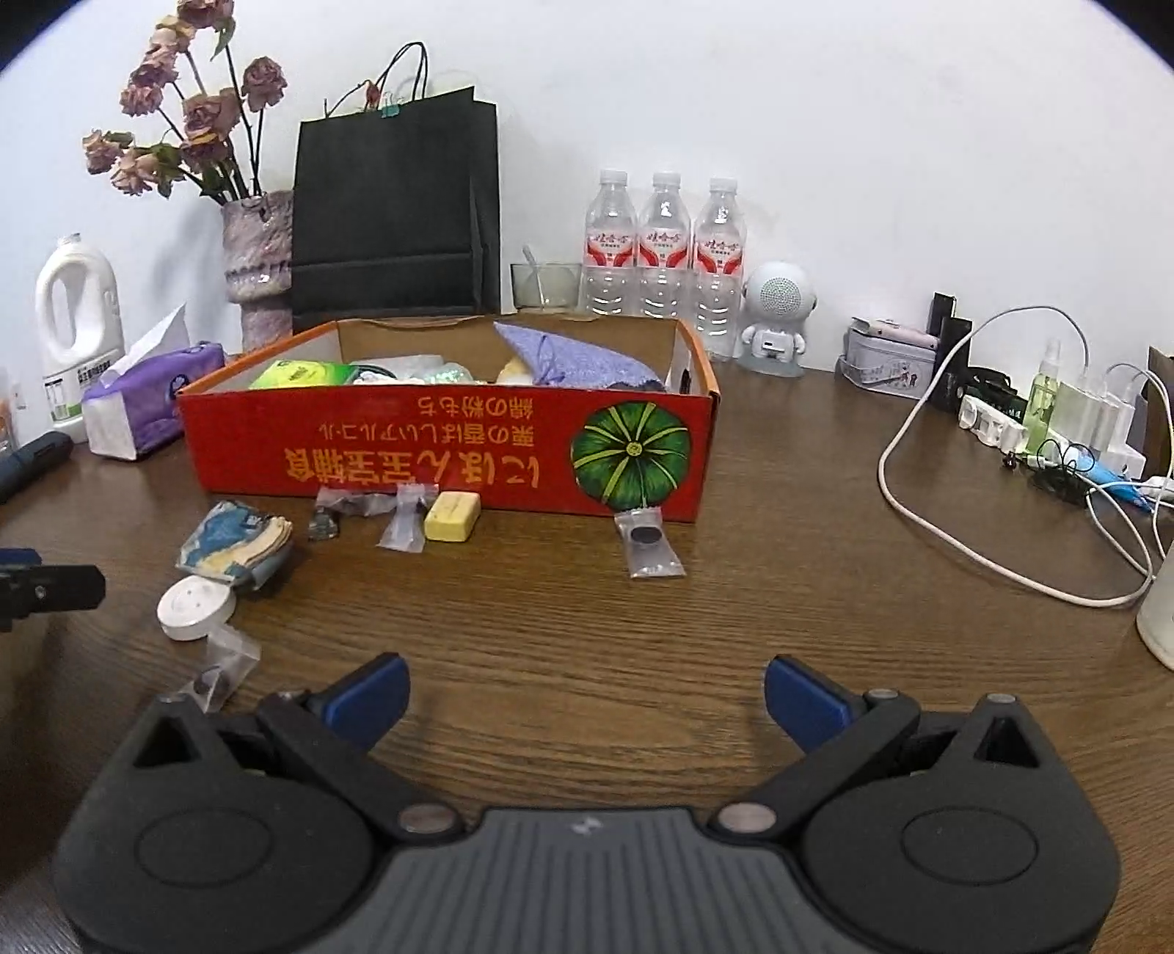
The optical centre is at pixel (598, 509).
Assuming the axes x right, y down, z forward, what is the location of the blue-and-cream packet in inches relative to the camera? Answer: (-6.7, 0.3, 8.8)
